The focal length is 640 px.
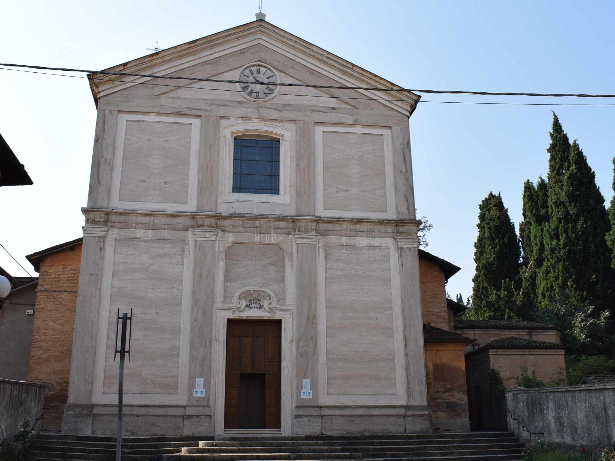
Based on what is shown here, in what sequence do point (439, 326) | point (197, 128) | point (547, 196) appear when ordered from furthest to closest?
point (547, 196)
point (439, 326)
point (197, 128)

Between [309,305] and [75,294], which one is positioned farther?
[75,294]

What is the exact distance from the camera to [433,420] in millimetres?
19590

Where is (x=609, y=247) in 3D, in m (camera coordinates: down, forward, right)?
(0.88, 33.46, 15.89)

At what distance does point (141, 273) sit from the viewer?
17.9 meters

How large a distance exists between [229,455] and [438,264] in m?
13.2

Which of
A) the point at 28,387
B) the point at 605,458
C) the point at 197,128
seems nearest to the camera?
the point at 605,458

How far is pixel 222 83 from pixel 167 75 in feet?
5.64

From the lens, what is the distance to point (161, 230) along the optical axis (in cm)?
1831

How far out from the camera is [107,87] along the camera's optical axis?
1947 centimetres

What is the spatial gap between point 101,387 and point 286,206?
723cm

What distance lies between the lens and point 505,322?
1057 inches

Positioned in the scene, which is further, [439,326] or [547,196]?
[547,196]

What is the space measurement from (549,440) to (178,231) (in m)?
11.2

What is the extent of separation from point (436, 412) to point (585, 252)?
63.7 ft

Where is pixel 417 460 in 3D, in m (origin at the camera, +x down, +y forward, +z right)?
(5.43, 15.09, 2.60)

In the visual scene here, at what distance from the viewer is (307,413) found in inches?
678

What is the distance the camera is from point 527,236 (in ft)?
134

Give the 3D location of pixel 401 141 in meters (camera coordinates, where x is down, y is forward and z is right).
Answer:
(-2.84, 20.26, 3.01)

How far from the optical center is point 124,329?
24.5ft

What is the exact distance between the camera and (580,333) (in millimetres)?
29358

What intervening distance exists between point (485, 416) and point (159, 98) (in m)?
15.3
